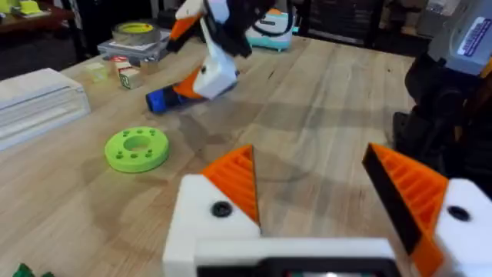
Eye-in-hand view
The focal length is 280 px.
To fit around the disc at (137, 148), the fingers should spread 89 millimeters.
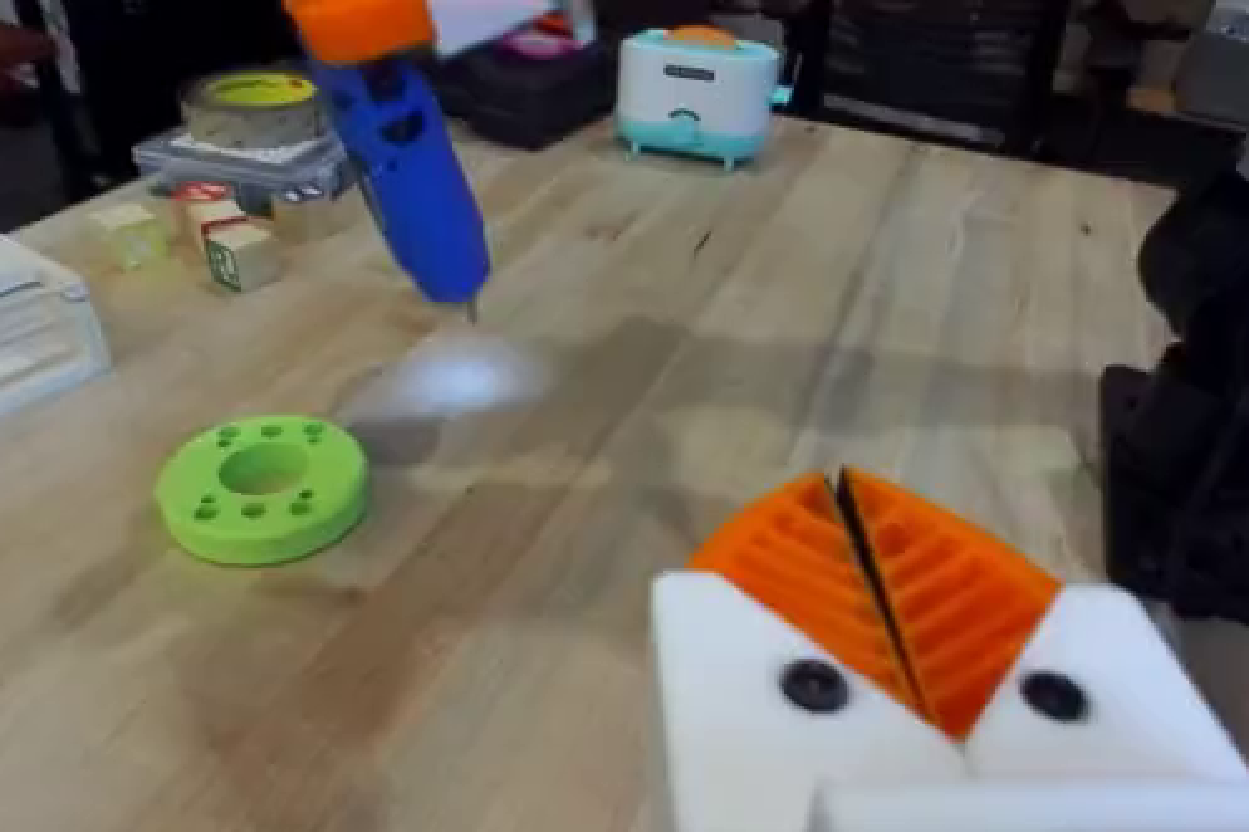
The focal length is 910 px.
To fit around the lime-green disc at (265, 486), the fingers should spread 86 millimeters.
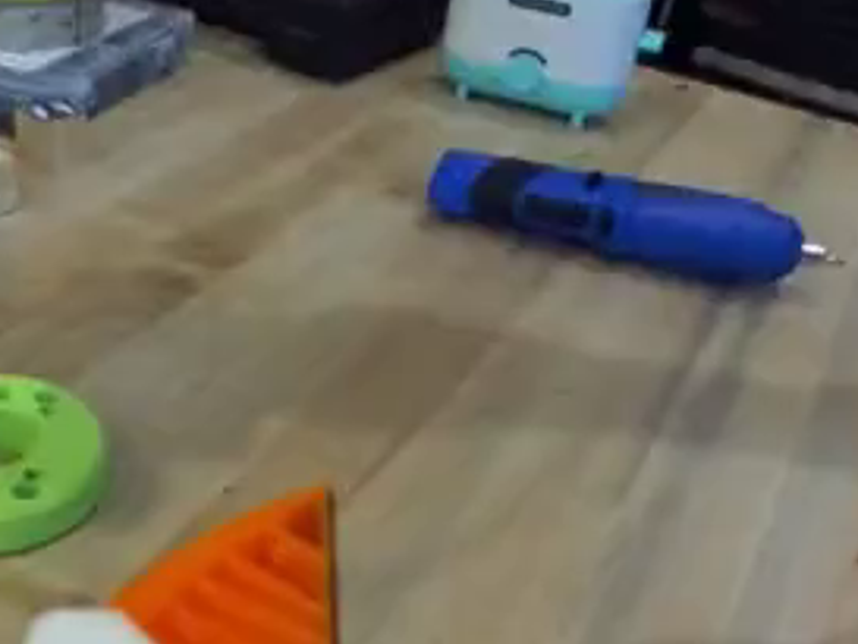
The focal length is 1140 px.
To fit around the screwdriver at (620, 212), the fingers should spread 45 millimeters.
